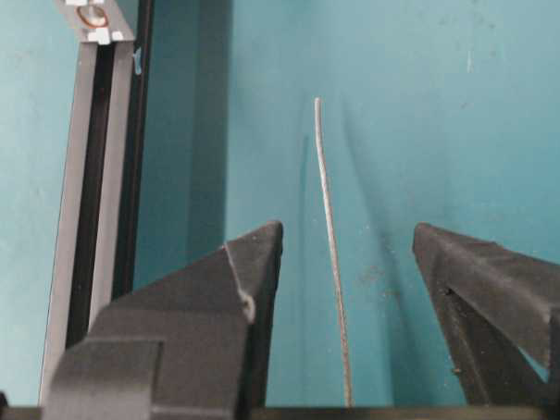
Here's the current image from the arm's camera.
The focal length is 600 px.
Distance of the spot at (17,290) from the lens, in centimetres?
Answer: around 22.1 cm
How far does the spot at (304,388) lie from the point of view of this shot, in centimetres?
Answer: around 20.5 cm
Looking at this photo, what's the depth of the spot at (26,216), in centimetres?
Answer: around 22.9 cm
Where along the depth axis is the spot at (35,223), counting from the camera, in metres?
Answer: around 0.228 m
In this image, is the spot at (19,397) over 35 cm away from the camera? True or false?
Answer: false
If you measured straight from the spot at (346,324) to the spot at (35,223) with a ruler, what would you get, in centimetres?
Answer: around 12.3 cm
